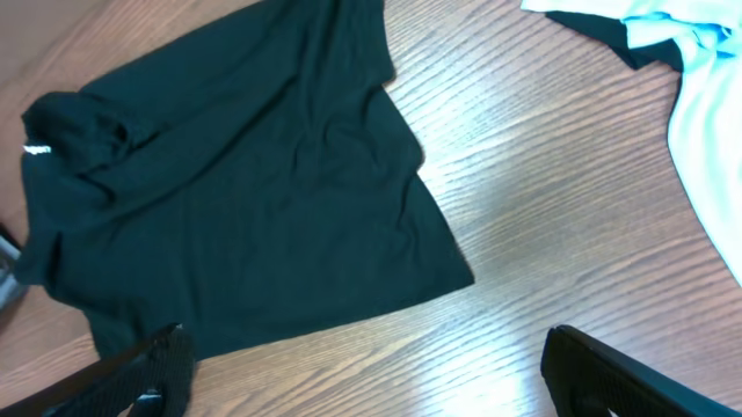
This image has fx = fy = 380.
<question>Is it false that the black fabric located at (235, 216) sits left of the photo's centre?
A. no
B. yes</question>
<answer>A. no</answer>
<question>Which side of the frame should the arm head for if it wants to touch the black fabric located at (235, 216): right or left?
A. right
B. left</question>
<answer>B. left</answer>
